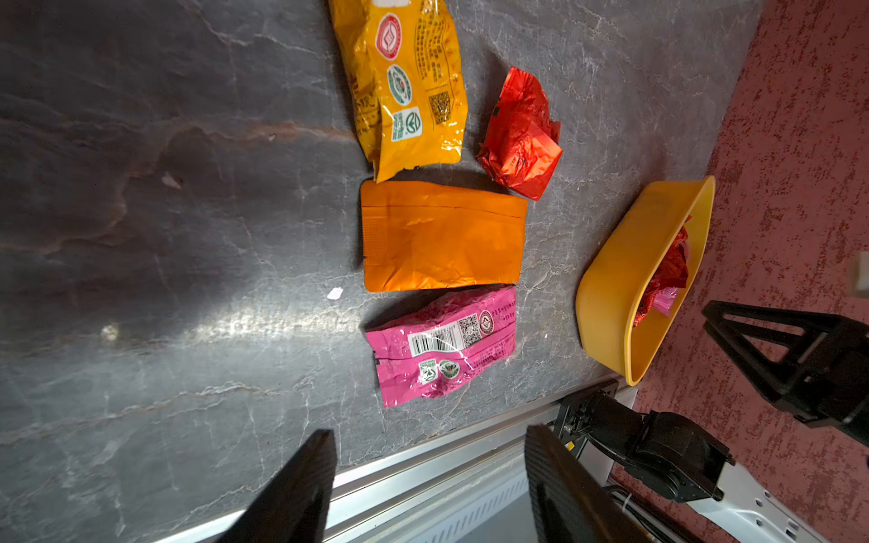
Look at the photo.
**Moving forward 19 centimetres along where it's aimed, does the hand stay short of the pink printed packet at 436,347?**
no

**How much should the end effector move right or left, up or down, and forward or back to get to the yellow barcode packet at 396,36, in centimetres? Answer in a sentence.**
The fingertips need to go 1.4 centimetres left, 11.1 centimetres up and 8.9 centimetres forward.

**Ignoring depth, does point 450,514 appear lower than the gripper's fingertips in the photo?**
Yes.

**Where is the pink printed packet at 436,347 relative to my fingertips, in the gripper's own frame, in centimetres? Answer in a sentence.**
The fingertips will meet the pink printed packet at 436,347 after a gripper-frame move of 0.3 centimetres right, 3.7 centimetres down and 8.5 centimetres forward.

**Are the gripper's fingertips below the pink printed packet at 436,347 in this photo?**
Yes.

